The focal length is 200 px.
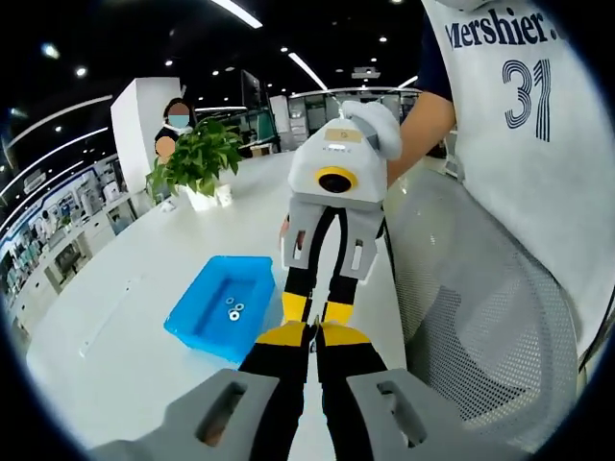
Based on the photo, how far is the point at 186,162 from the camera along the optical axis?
21.75 inches

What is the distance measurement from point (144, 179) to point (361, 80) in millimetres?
5494

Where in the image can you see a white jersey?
[519, 144]

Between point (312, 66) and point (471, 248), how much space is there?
5.123 metres

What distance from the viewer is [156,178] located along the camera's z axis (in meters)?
0.535

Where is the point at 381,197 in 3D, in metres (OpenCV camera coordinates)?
(0.053, -0.027, 0.148)

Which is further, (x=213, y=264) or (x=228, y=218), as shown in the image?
(x=228, y=218)

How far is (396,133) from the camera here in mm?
128

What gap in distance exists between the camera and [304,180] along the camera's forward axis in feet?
0.470

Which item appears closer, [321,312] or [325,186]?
[325,186]

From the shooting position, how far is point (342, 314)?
0.150 metres

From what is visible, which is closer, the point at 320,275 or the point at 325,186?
the point at 325,186

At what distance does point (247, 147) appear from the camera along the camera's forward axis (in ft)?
5.730

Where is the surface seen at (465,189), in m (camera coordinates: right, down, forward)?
(0.230, -0.064, 0.235)

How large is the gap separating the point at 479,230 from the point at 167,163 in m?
0.836

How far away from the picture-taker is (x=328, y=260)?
0.370 metres

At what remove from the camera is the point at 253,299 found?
0.814 feet

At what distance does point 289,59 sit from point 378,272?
4.684 metres
